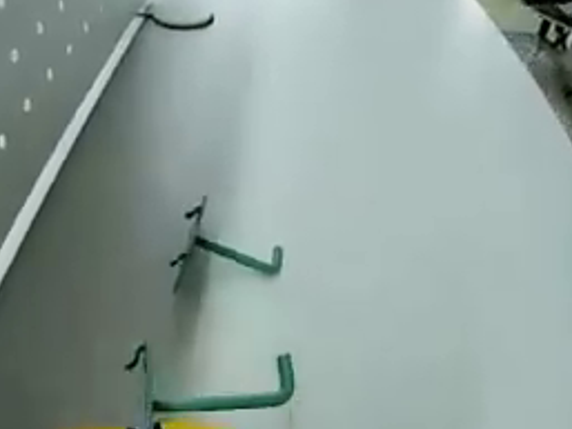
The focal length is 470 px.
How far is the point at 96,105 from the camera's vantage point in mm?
261

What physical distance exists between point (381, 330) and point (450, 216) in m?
0.09

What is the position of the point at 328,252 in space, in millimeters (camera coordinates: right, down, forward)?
(20, 17, 216)

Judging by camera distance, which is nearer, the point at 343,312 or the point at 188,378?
the point at 188,378

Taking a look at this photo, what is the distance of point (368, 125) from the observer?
0.29m

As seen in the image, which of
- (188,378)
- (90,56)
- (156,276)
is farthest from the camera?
(90,56)

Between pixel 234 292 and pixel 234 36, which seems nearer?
pixel 234 292

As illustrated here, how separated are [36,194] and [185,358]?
0.11 meters

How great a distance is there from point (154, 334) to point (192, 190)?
0.262ft

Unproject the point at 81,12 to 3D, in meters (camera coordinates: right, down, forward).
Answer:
(-0.104, -0.111, 0.219)

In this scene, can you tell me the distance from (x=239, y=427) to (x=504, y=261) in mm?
161

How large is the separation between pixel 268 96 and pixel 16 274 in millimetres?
184

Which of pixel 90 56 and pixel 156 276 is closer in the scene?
pixel 156 276

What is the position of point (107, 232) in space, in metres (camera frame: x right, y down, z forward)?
(-0.080, 0.008, 0.202)

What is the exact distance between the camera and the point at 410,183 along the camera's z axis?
259 mm

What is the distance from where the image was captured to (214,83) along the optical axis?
0.29m

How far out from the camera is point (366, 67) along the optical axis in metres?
0.34

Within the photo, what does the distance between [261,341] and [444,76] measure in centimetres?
26.7

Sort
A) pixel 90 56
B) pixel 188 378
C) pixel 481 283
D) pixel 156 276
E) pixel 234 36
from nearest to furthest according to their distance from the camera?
pixel 188 378 → pixel 156 276 → pixel 481 283 → pixel 90 56 → pixel 234 36

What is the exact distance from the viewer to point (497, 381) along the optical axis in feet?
0.61

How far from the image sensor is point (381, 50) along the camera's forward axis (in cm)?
36.0

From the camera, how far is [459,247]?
234 mm

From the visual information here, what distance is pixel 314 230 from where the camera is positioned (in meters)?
0.22
